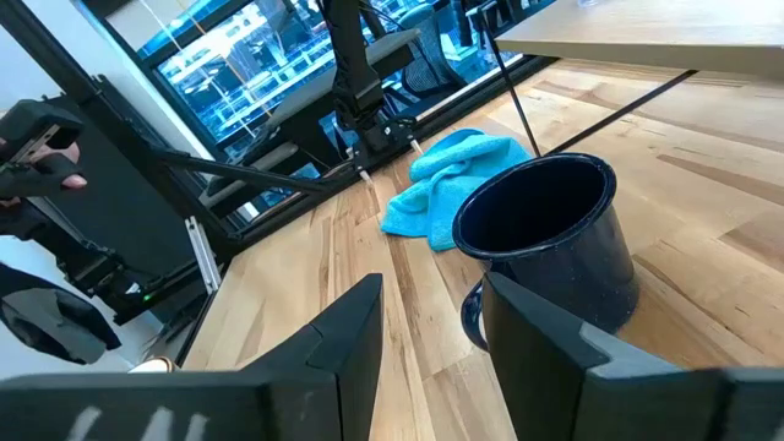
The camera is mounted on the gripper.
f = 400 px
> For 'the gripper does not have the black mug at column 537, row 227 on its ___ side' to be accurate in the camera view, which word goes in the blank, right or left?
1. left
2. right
1.
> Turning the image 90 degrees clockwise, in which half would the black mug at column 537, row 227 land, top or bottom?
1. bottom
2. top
1.
